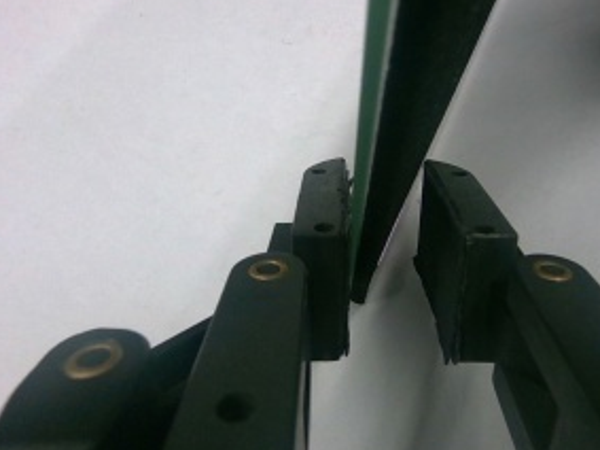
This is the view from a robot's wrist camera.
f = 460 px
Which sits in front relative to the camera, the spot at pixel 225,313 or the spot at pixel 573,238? the spot at pixel 225,313
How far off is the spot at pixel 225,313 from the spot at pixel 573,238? 86 mm
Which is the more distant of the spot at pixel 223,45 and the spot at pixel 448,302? the spot at pixel 223,45
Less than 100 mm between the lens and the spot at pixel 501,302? yep
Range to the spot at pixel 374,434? 99 mm
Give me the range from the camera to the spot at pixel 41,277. 148 mm
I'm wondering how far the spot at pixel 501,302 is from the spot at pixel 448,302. 10 mm
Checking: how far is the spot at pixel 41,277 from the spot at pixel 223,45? 101 mm
